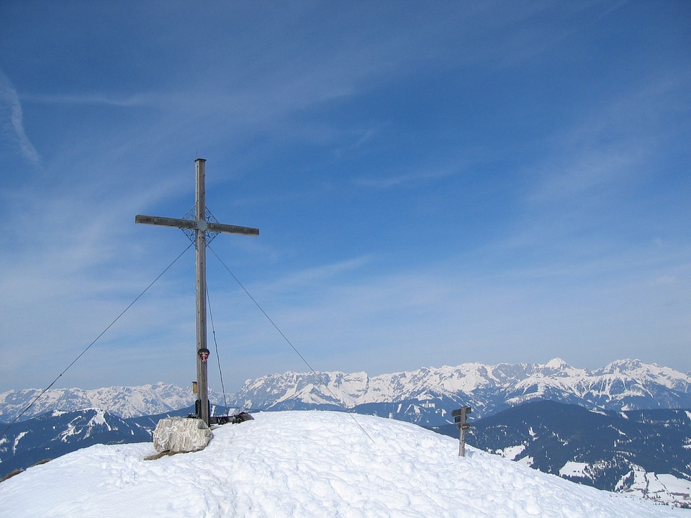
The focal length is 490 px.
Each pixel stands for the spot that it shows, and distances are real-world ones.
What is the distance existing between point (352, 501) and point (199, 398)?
9863 millimetres

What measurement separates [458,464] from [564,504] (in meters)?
3.58

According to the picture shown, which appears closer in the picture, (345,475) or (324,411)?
(345,475)

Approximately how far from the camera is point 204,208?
22.2 m

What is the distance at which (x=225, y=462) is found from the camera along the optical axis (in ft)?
50.6

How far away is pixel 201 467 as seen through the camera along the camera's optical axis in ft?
49.2

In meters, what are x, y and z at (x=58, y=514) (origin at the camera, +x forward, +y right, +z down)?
(12.53, -7.35, 6.54)

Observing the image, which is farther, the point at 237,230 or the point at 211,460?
the point at 237,230

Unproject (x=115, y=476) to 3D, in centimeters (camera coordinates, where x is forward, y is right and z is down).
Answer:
(1452, -683, 646)

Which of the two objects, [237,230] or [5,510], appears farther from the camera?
[237,230]

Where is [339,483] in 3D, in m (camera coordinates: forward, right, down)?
(14.84, -0.19, 6.80)

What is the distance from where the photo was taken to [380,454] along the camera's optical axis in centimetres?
1706

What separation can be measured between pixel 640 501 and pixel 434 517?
13878 mm

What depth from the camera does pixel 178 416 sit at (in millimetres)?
19547

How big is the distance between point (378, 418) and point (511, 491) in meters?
6.88

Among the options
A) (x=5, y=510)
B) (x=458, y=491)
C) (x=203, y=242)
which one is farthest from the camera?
(x=203, y=242)

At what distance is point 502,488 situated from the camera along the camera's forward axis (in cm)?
1633

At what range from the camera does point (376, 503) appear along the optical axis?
14.0m

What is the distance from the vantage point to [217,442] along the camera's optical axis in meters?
17.6

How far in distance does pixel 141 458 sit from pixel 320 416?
7209 mm

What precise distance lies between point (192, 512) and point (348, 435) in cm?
719

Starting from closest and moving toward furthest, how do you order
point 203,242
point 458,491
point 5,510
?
point 5,510
point 458,491
point 203,242

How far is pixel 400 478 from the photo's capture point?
1567 centimetres
